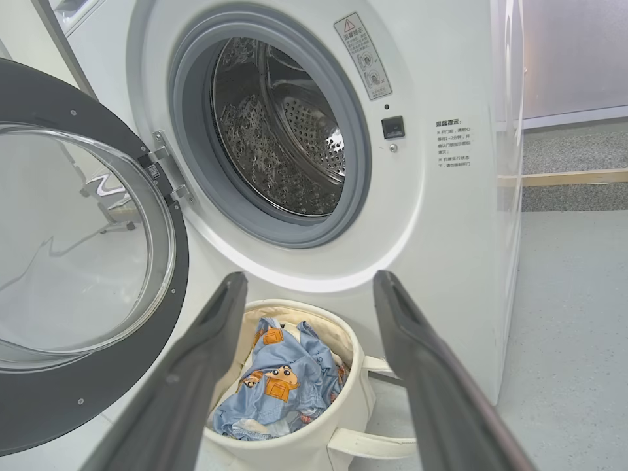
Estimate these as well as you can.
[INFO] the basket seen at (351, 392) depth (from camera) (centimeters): 39.5
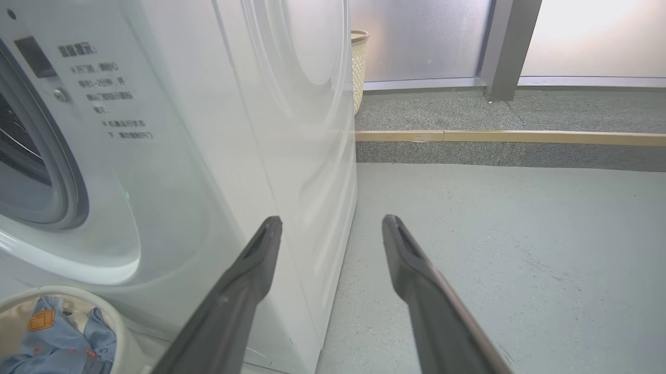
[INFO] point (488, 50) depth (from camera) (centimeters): 86.3
